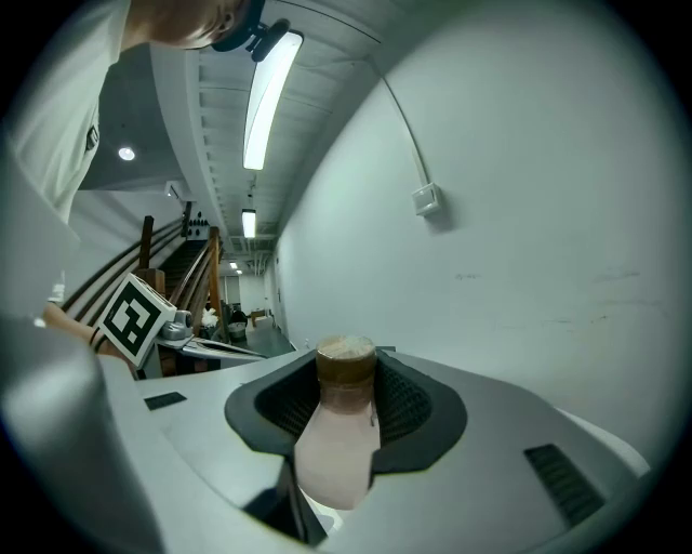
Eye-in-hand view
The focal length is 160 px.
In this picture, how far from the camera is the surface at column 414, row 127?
20.0 inches
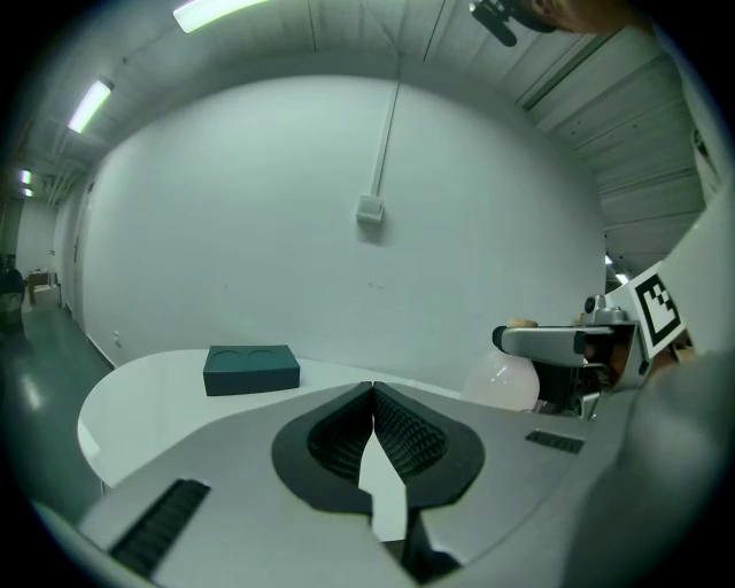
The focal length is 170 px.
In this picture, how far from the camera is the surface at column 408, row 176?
23.8 inches
